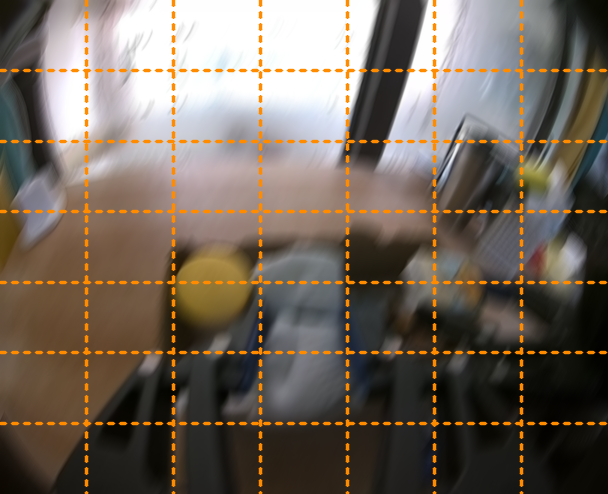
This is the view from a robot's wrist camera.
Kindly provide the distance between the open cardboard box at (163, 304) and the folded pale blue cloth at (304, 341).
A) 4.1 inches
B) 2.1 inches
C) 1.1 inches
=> A
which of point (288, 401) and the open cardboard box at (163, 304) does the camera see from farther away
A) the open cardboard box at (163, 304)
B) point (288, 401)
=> A
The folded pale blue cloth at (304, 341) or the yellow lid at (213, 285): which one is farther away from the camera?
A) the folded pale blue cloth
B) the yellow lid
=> B
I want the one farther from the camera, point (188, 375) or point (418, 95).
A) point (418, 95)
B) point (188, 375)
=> A
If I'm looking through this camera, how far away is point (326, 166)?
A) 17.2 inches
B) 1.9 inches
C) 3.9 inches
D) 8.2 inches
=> A
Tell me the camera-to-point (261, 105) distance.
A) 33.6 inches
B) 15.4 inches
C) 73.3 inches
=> B
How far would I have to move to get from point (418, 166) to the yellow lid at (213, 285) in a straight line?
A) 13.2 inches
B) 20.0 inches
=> B
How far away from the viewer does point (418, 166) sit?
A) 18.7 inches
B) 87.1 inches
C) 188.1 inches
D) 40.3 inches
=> A
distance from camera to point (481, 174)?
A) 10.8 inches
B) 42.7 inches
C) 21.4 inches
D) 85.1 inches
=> A
